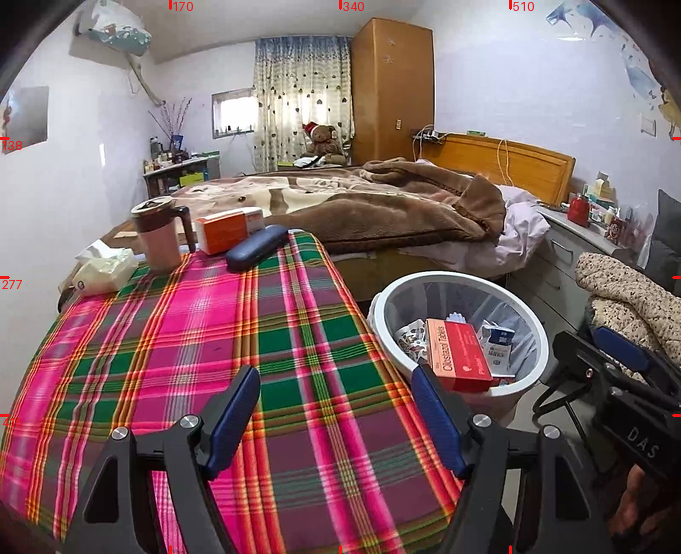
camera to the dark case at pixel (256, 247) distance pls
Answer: 432mm
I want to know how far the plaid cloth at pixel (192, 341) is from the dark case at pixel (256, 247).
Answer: 213mm
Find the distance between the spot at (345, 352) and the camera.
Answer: 266mm
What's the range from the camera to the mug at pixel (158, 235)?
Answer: 375mm
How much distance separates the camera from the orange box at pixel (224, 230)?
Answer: 445mm
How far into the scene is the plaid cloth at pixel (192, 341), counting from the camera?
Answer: 273mm
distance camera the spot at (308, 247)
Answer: 472mm
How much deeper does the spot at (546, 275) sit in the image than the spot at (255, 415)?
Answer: 486mm
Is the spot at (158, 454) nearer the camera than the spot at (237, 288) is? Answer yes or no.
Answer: yes
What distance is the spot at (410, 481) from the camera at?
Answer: 152mm
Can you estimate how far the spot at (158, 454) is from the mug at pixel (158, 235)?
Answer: 443mm
